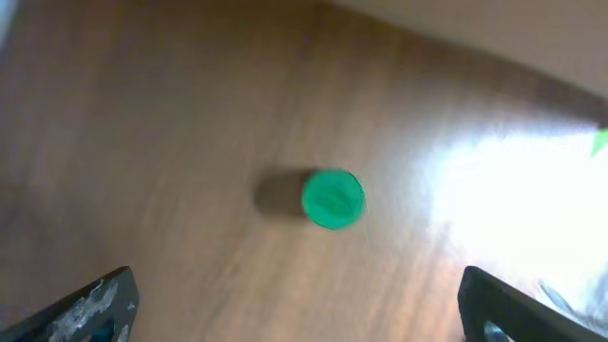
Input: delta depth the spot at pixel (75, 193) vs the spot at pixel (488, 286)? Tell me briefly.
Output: I'd say 33.1 cm.
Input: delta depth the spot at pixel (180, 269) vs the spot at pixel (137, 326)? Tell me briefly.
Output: I'd say 31.9 cm.
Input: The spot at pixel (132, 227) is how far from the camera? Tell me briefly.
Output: The depth is 40.7 cm.
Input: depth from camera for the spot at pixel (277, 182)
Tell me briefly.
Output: 40.3 cm or so.
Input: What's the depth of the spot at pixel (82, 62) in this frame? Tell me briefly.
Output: 41.1 cm or so.
